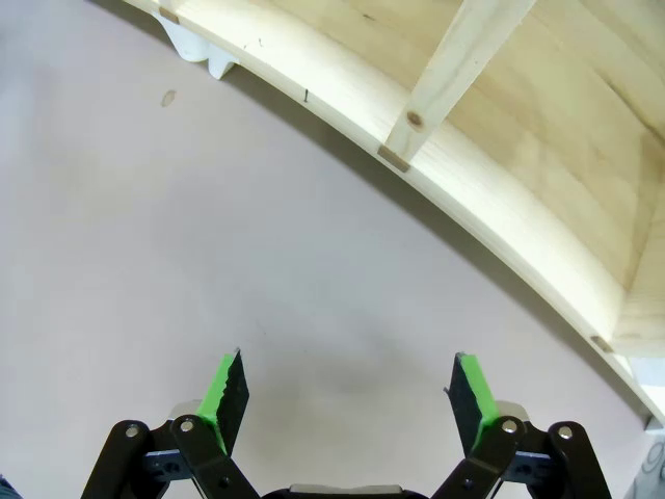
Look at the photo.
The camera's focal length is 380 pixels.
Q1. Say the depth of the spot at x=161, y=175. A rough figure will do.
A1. 255 millimetres

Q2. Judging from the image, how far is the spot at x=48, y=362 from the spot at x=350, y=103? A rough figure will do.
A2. 284 millimetres

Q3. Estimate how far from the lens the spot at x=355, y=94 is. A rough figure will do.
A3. 203 millimetres

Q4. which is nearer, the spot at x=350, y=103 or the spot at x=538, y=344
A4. The spot at x=350, y=103

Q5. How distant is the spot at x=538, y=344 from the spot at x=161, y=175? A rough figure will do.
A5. 323 millimetres

